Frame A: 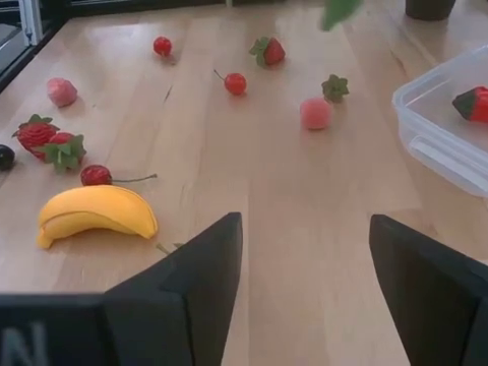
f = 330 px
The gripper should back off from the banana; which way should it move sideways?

Right.

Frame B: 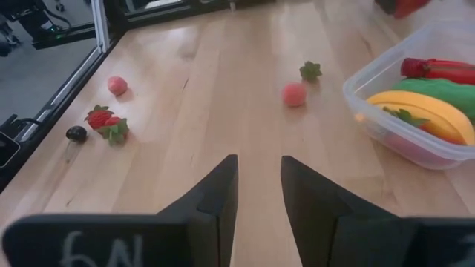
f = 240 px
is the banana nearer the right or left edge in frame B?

Right.

